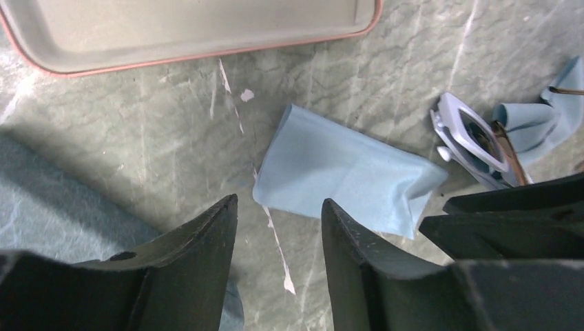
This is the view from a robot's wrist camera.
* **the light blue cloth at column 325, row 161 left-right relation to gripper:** right
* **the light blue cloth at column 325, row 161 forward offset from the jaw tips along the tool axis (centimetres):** 4
